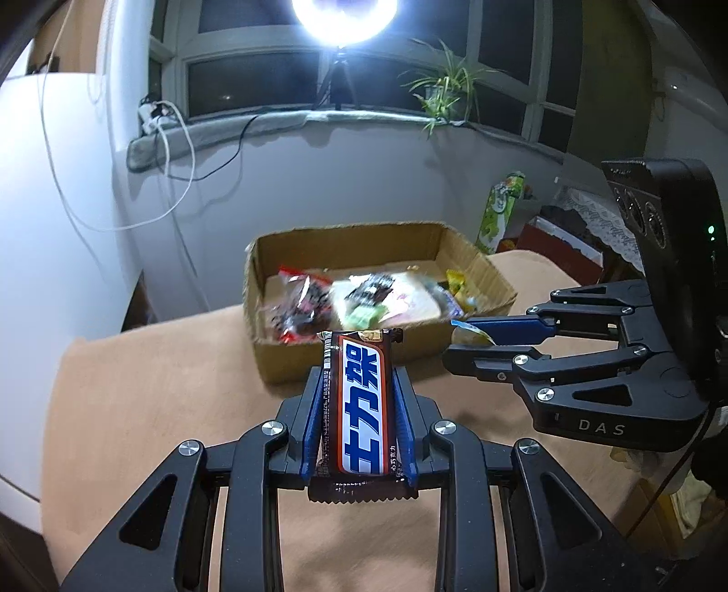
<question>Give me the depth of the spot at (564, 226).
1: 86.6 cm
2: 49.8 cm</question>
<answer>1: 86.6 cm</answer>
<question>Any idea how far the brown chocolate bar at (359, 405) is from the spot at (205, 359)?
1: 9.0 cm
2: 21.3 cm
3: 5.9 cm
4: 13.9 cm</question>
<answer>2: 21.3 cm</answer>
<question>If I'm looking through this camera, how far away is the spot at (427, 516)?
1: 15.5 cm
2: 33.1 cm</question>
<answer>1: 15.5 cm</answer>
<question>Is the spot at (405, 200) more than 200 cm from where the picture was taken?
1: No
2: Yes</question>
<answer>1: No</answer>
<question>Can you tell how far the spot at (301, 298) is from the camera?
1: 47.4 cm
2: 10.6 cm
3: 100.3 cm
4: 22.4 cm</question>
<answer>4: 22.4 cm</answer>
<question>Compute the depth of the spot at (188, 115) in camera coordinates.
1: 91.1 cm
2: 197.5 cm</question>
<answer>1: 91.1 cm</answer>
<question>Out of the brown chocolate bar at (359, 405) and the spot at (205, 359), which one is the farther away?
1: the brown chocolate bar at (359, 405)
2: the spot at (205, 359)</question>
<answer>2: the spot at (205, 359)</answer>
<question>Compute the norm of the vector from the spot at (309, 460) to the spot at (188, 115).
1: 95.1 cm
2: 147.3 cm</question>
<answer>2: 147.3 cm</answer>
